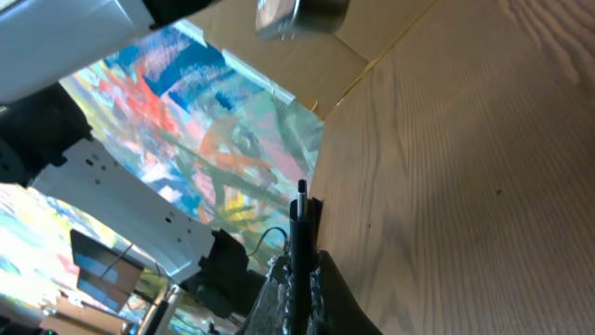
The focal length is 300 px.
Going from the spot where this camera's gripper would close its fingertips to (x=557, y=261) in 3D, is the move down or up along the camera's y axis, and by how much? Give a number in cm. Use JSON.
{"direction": "down", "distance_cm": 2.8}

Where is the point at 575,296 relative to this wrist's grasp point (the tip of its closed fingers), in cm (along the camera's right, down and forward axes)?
(16.9, 4.4, 8.6)

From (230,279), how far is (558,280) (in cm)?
33.8

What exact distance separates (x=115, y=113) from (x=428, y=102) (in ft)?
3.416

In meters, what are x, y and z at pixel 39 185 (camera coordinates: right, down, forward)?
(-0.245, 0.019, 0.287)

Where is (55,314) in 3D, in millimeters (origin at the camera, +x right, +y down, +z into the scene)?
(-2567, 1598, 3205)

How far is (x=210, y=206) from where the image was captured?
1.320 metres

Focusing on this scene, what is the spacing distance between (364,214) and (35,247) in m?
2.640

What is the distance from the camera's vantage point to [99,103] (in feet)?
3.429

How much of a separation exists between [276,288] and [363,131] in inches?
21.31

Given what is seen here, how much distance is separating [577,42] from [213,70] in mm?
792

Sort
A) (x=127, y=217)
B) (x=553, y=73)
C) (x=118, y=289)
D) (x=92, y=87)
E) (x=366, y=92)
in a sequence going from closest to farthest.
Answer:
(x=553, y=73) < (x=127, y=217) < (x=366, y=92) < (x=92, y=87) < (x=118, y=289)

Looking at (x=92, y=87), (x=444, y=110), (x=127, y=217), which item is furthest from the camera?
(x=92, y=87)

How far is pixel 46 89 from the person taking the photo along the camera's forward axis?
1.013 feet

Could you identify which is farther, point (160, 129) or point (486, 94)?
point (160, 129)

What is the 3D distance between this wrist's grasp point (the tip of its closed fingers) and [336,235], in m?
0.382

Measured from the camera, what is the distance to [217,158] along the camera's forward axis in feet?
3.647

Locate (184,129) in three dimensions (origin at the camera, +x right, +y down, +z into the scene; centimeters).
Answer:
(-38.3, -12.6, 104.8)

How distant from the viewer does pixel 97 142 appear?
338 mm

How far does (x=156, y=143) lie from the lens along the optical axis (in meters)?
1.122

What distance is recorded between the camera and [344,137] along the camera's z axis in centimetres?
65.6

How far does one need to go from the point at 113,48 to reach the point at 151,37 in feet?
2.380

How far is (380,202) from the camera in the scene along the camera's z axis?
40.9 cm

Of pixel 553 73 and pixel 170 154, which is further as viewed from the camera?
pixel 170 154

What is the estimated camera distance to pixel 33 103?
29.7 cm

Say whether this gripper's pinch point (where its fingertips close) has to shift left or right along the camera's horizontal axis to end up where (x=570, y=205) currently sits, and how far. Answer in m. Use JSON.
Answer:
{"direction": "right", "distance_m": 0.192}

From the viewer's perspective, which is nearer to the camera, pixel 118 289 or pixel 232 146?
pixel 232 146
